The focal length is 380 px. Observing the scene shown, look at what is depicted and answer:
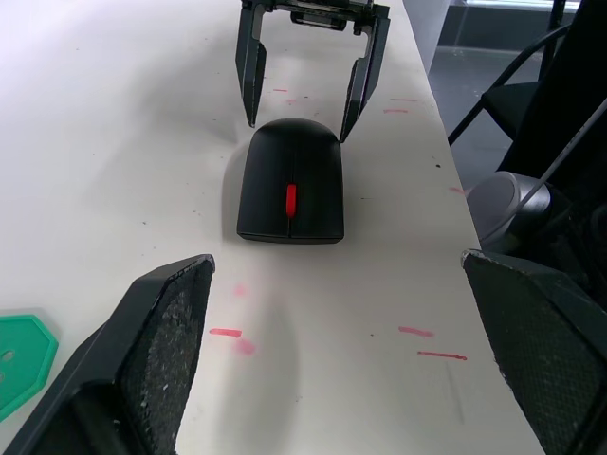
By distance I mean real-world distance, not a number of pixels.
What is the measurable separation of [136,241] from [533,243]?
1.299ft

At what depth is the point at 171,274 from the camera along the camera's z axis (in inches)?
2.97

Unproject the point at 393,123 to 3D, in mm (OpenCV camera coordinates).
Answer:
(72, -84, 302)

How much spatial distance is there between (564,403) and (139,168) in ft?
0.844

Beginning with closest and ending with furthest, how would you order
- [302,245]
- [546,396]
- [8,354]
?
1. [546,396]
2. [8,354]
3. [302,245]

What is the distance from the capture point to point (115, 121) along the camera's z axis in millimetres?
288

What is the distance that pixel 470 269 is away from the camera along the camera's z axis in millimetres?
99

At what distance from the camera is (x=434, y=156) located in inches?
10.85

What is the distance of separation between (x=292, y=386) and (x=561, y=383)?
0.119 metres

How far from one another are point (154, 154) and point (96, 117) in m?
0.073

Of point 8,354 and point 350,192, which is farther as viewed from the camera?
point 350,192

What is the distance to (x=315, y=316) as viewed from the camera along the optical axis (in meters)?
0.186

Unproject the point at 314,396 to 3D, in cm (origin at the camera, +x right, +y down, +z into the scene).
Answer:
(0.4, 7.3, 16.1)

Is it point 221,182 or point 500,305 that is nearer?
point 500,305

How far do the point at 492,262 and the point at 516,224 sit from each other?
1.240ft

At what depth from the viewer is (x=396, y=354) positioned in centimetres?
17.4

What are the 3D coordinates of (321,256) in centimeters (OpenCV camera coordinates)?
(1.0, 1.7, 21.4)

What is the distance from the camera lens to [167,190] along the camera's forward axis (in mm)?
242

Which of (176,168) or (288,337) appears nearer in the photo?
(288,337)

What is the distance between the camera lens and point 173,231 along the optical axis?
21.9 centimetres

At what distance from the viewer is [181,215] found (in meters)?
0.229

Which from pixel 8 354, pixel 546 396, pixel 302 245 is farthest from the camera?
pixel 302 245

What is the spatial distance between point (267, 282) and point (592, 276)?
0.288 m
